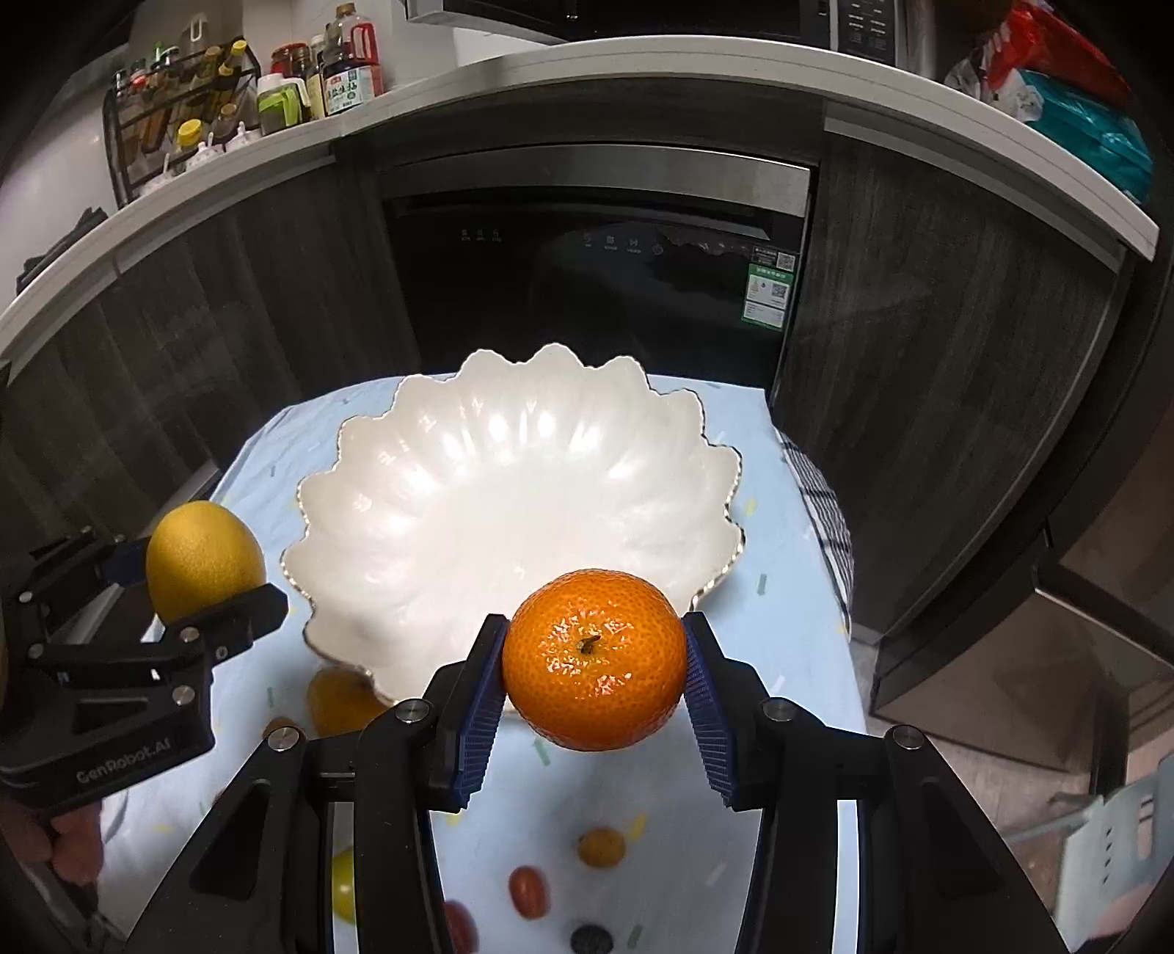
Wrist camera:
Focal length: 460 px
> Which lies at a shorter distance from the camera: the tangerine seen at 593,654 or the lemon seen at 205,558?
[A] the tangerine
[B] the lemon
A
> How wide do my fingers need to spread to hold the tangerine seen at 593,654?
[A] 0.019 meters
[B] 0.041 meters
B
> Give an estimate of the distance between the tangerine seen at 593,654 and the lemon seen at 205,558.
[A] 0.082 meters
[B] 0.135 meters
B
